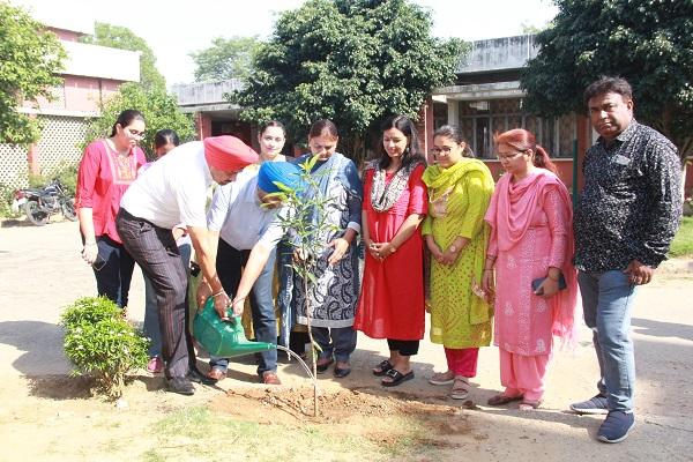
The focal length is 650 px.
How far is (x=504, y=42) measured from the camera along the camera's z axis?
14125mm

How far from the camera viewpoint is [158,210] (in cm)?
368

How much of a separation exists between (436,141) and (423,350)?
1740mm

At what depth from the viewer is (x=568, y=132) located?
14.1m

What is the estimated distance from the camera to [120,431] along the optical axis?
326cm

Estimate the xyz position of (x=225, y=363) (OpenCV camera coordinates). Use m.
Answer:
(-0.77, 0.84, 4.11)

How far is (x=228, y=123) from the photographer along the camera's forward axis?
2162cm

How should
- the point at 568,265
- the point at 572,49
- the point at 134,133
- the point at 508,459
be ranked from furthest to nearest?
the point at 572,49 > the point at 134,133 > the point at 568,265 > the point at 508,459

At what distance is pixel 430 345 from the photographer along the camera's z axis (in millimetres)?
4973

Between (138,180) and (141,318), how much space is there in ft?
8.28

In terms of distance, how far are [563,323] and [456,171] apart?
105 centimetres

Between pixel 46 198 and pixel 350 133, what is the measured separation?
745 centimetres

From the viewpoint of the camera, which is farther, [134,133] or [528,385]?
[134,133]

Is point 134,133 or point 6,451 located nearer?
point 6,451

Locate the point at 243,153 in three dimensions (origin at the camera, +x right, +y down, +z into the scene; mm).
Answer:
(-548, -413, 3420)

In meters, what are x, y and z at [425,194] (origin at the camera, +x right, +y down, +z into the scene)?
(0.48, -0.22, 3.92)

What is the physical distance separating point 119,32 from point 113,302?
5114 centimetres

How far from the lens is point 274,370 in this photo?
4.07 metres

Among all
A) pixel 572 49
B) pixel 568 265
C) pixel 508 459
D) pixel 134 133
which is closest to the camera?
pixel 508 459

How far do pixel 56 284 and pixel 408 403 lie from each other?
546 centimetres

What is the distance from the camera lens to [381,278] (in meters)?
4.02

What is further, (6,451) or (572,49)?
(572,49)

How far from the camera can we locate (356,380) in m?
4.17
